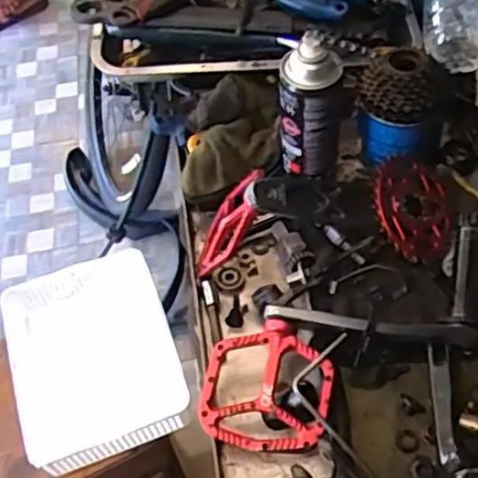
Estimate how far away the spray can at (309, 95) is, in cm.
68.5
